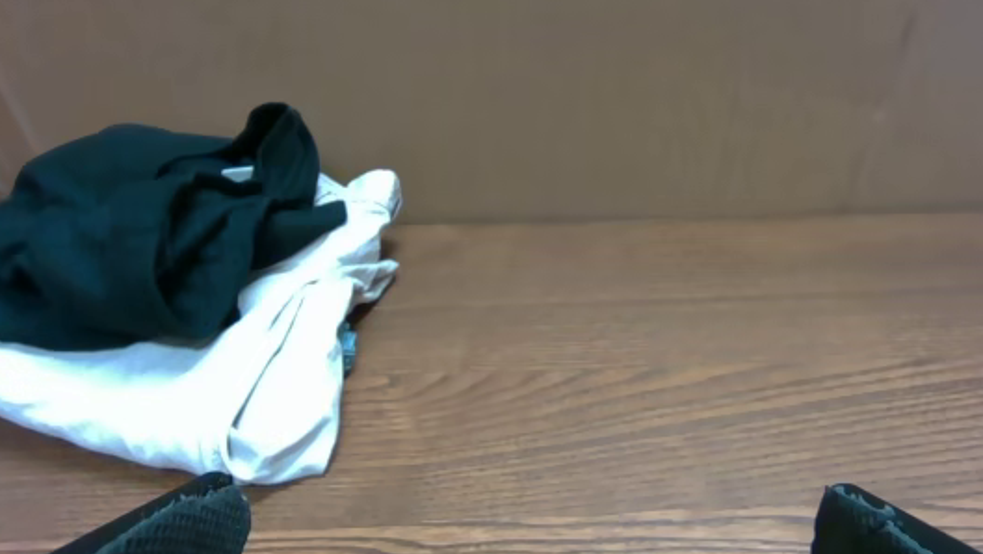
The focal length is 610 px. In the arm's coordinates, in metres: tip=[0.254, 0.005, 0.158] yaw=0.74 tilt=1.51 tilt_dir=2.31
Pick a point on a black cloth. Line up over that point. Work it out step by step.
Black cloth: pixel (106, 261)
Going straight down, the gripper lands: below the image
Error right in the image ≈ -0.225 m
Error up in the image ≈ 0.218 m
Image right, in the arm's axes = (cos(yaw), sin(yaw)) = (cos(0.74), sin(0.74)) = (0.738, 0.674)
Image up, in the arm's axes = (-sin(yaw), cos(yaw)) = (-0.674, 0.738)
Move = error right * image right + error up * image up = -0.225 * (0.738, 0.674) + 0.218 * (-0.674, 0.738) = (-0.313, 0.009) m
Goal = tip + move = (0.254, 0.005) + (-0.313, 0.009) = (-0.059, 0.014) m
Length of the move = sqrt((-0.313)^2 + 0.009^2) = 0.313 m
Already lined up (within 0.02 m)? 0.313 >= 0.02, so no
